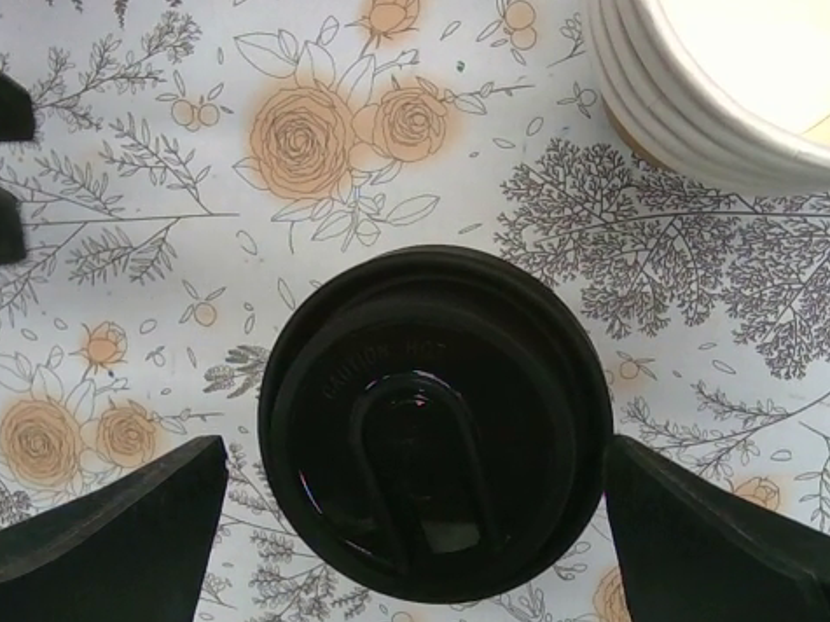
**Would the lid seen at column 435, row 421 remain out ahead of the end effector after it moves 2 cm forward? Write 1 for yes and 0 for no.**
0

